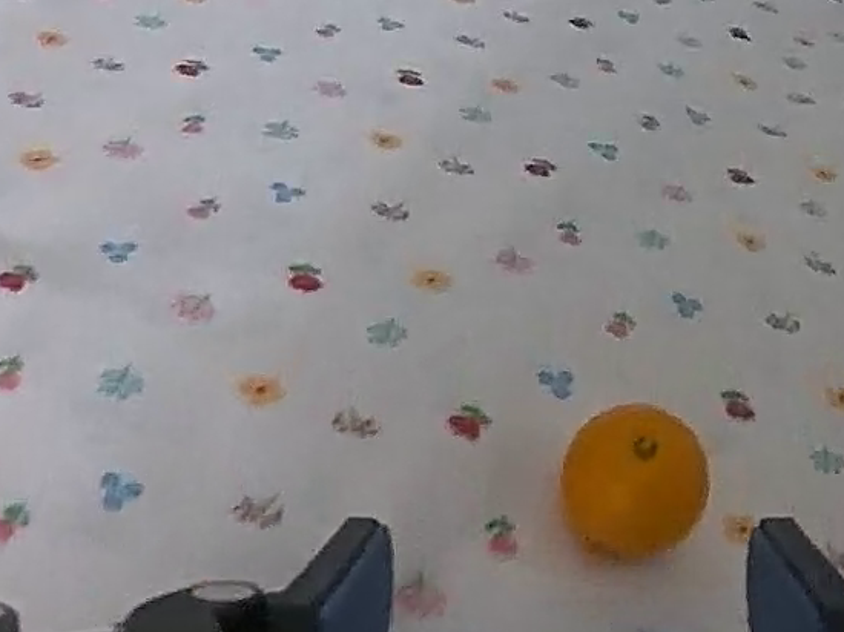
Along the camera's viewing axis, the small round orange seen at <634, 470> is 18.2 centimetres out.
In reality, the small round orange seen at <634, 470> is 2.4 centimetres wide.
